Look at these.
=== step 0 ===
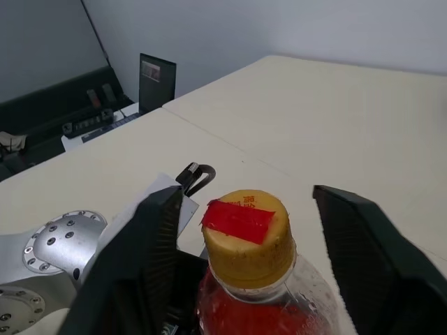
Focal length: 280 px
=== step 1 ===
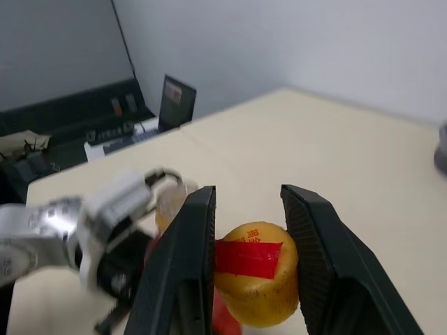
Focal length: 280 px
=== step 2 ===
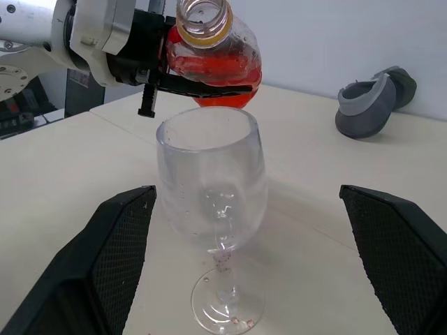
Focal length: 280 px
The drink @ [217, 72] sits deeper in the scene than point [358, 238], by 10.6 cm.
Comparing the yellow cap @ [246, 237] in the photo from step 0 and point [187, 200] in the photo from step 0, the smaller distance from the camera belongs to the yellow cap @ [246, 237] in the photo from step 0.
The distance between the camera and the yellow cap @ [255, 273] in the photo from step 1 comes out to 7.5 cm.
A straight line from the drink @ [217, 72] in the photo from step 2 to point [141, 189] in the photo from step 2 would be 13.1 cm long.
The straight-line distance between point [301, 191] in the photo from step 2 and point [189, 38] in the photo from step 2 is 25.3 cm.
